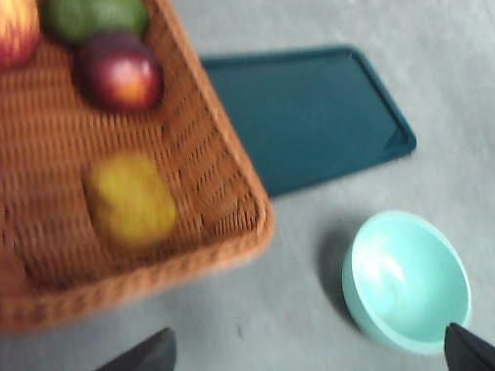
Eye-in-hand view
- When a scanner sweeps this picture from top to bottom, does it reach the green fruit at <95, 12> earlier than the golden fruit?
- Yes.
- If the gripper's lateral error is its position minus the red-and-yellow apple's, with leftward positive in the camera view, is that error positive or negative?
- Negative.
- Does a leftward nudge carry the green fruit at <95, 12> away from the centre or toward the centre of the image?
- Away from the centre.
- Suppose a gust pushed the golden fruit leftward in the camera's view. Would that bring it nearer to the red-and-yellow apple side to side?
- Yes.
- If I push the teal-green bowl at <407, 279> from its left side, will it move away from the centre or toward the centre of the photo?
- Away from the centre.
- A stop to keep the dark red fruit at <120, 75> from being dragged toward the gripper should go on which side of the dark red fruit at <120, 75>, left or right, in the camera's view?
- Right.
